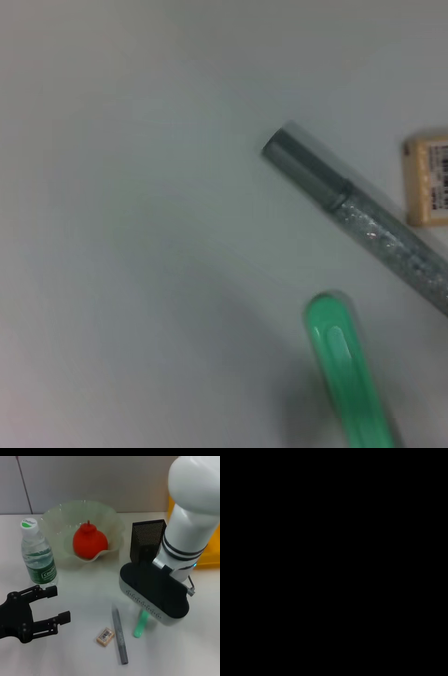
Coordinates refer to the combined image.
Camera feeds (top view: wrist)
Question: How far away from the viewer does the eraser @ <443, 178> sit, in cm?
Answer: 19.8 cm

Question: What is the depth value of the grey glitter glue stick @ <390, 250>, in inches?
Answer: 7.8 in

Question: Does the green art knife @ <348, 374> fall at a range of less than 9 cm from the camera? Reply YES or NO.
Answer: NO

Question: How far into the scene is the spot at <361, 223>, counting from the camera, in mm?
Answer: 195 mm

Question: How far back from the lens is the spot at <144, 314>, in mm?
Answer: 198 mm

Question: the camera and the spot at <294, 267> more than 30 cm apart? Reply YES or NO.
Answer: NO

